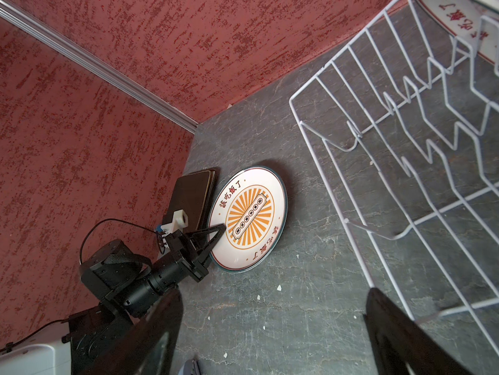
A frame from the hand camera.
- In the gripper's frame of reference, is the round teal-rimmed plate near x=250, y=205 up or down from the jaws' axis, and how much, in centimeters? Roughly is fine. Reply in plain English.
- In the gripper frame, the vertical correction needed to align with the round teal-rimmed plate near x=250, y=205 is 15 centimeters down.
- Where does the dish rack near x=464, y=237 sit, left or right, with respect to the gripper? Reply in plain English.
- With respect to the fingers, the dish rack near x=464, y=237 is located on the right.
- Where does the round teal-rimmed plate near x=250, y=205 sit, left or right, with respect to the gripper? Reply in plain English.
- With respect to the fingers, the round teal-rimmed plate near x=250, y=205 is located on the left.
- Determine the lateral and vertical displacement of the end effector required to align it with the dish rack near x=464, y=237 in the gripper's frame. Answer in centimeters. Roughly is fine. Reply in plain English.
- Aligning the claw with the dish rack near x=464, y=237 in gripper coordinates takes 21 centimeters right and 6 centimeters down.
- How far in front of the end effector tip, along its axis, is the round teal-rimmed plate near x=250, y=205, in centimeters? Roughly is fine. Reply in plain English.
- Measured along the approach axis, the fingertips are short of the round teal-rimmed plate near x=250, y=205 by 31 centimeters.
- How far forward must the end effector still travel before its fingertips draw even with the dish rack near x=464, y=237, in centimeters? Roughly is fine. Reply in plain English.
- To be level with the dish rack near x=464, y=237, the gripper must still advance 11 centimeters.
